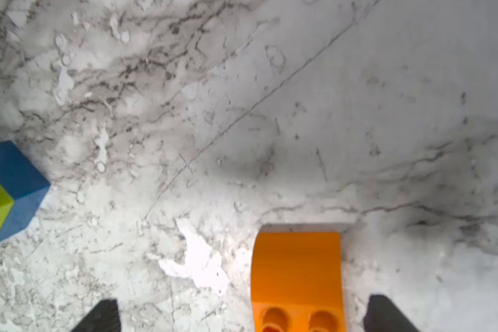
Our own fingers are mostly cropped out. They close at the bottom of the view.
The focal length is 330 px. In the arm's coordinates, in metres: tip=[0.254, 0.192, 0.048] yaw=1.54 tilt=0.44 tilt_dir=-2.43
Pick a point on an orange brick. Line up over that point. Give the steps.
Orange brick: pixel (297, 259)
Spot straight below the gripper: (264, 271)
Gap right in the picture ≈ 0.011 m
Gap up in the picture ≈ 0.003 m
Picture right, in the arm's axes = (cos(yaw), sin(yaw)) = (cos(1.54), sin(1.54)) = (0.031, 1.000)
Picture up, in the arm's axes = (-sin(yaw), cos(yaw)) = (-1.000, 0.031)
Move = gap right × picture right + gap up × picture up = 0.011 × (0.031, 1.000) + 0.003 × (-1.000, 0.031) = (-0.003, 0.011) m
Goal = tip + move = (0.254, 0.192) + (-0.003, 0.011) = (0.251, 0.203) m
Distance to move = √((-0.003)² + 0.011²) = 0.011 m
Lined up to begin with (within 0.02 m)? 0.011 < 0.02, so yes
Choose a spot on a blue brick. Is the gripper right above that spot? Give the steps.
Blue brick: pixel (3, 160)
Spot straight below the gripper: (264, 271)
Gap right in the picture ≈ -0.129 m
Gap up in the picture ≈ 0.027 m
Picture right, in the arm's axes = (cos(yaw), sin(yaw)) = (cos(1.54), sin(1.54)) = (0.031, 1.000)
Picture up, in the arm's axes = (-sin(yaw), cos(yaw)) = (-1.000, 0.031)
Move = gap right × picture right + gap up × picture up = -0.129 × (0.031, 1.000) + 0.027 × (-1.000, 0.031) = (-0.031, -0.128) m
Goal = tip + move = (0.254, 0.192) + (-0.031, -0.128) = (0.223, 0.064) m
Distance to move = √((-0.031)² + (-0.128)²) = 0.132 m
Lined up (within 0.02 m)? 0.132 ≥ 0.02, so no
